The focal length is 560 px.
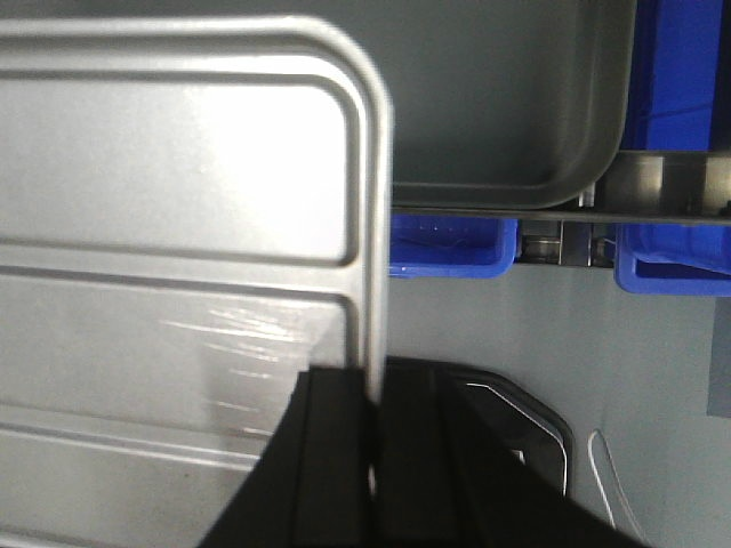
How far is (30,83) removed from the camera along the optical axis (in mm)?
136

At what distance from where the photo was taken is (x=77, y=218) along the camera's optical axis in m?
0.14

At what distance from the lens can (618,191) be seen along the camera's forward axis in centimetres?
24.1

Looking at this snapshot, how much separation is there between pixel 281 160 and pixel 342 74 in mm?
24

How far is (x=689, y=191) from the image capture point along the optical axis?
23.7cm

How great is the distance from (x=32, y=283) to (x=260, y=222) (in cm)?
6.9

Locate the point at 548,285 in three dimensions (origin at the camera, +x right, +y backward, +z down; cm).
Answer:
(30.5, -93.7, 5.3)

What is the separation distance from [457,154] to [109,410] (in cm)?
18.4

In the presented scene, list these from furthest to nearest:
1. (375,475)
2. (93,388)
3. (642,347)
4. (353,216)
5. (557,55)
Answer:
(642,347) → (557,55) → (93,388) → (353,216) → (375,475)

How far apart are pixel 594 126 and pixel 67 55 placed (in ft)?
0.67

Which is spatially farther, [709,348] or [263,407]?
[709,348]

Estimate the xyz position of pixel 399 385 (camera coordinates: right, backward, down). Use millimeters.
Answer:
(6, -105, 25)

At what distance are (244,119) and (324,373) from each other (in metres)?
0.06

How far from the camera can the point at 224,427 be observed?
0.485ft

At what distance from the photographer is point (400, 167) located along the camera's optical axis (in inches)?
10.53

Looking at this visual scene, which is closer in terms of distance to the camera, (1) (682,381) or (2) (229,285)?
(2) (229,285)

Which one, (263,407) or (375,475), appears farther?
(263,407)

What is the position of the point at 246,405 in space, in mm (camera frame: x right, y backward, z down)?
(-31, -144, 39)

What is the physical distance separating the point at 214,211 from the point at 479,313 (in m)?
0.85

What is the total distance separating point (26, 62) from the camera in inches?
5.29

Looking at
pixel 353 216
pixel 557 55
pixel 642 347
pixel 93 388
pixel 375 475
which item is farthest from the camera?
pixel 642 347

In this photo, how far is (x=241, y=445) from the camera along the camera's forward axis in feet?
0.48

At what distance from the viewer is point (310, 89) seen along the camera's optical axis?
0.405ft
